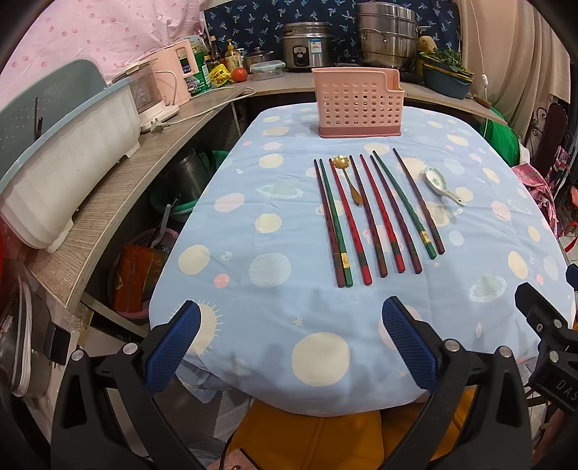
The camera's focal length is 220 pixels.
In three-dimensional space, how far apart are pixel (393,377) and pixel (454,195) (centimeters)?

27.3 cm

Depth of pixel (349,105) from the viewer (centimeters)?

37.4 cm

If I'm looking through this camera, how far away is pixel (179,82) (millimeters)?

575 mm

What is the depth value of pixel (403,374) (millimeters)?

155 mm

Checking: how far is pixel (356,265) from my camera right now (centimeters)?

23.7 cm

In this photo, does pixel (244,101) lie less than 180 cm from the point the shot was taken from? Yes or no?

yes

